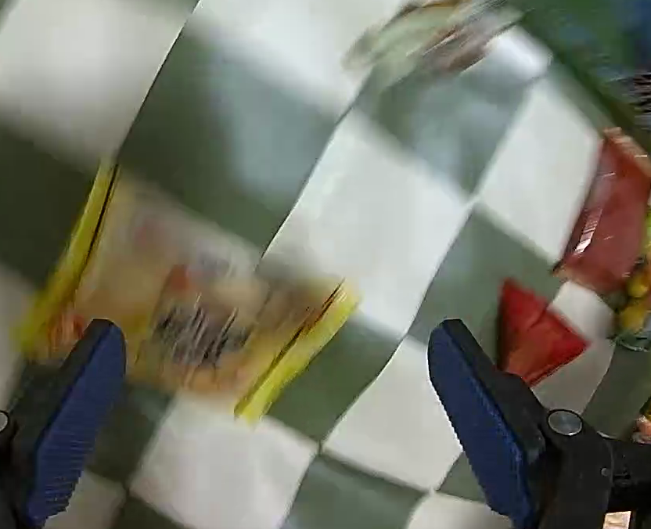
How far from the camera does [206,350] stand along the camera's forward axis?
19.4 centimetres

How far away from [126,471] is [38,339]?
0.075 metres

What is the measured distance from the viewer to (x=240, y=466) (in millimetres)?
210

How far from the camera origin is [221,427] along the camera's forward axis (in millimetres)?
204

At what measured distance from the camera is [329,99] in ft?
0.603

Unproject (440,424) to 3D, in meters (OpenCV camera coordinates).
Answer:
(0.060, 0.083, 0.231)

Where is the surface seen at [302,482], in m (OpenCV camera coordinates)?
(-0.009, 0.108, 0.219)

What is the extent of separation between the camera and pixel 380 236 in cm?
20.2

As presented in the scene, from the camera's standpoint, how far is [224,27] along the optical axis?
0.167 m

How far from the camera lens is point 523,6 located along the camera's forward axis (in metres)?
0.185

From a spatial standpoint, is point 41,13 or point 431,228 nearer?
point 41,13

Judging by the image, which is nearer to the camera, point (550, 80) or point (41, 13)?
point (41, 13)

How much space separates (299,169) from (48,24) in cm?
12.1

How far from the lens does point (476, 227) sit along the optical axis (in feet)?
0.696

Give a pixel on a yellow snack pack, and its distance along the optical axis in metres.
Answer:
[194, 290], 0.188 metres

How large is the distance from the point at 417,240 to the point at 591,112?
0.124 m

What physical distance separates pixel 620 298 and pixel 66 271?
0.289 m
